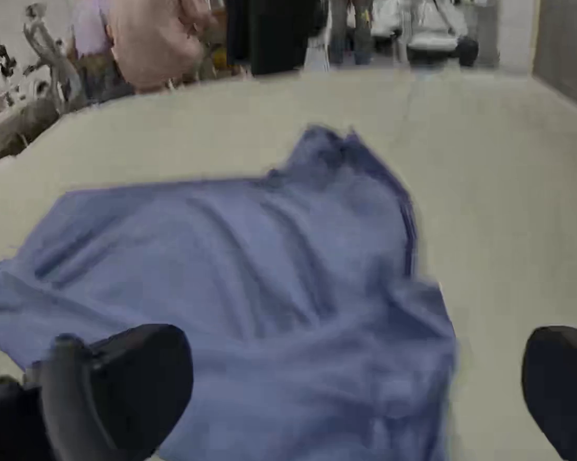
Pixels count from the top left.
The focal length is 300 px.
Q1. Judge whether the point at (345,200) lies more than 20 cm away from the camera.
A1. yes

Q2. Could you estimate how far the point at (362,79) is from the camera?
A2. 78.6 cm

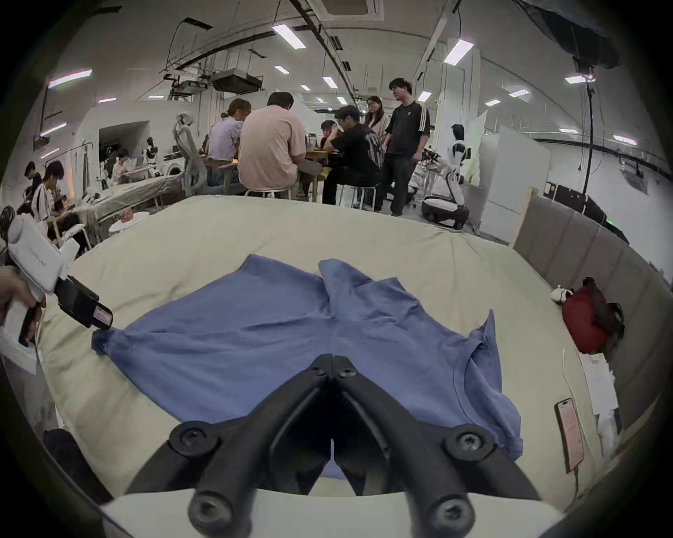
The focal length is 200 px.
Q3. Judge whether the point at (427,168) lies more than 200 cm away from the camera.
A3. yes

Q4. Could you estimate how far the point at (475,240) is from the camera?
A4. 83.2 cm

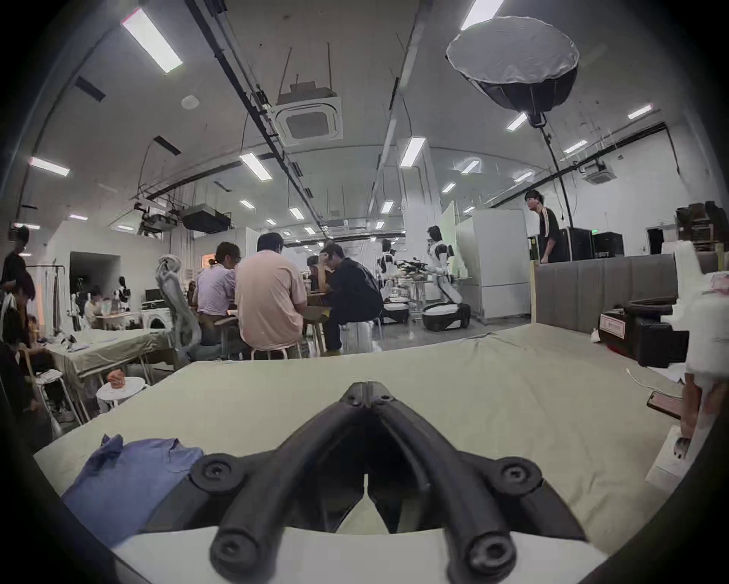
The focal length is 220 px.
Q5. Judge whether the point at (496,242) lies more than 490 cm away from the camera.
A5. no

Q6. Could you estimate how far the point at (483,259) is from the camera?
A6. 297.9 cm

